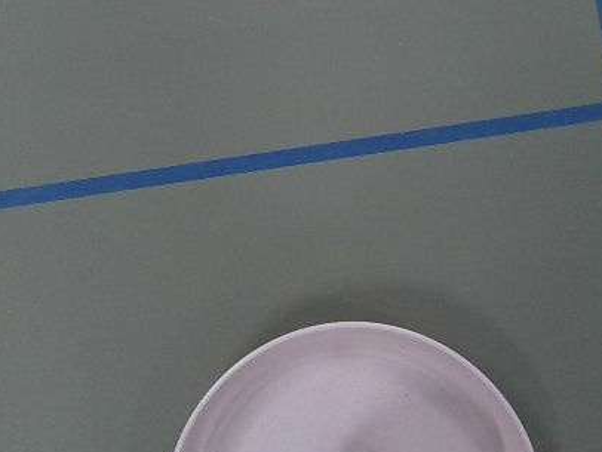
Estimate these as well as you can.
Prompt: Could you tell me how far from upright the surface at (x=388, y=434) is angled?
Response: 88°

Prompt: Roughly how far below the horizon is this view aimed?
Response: 88°

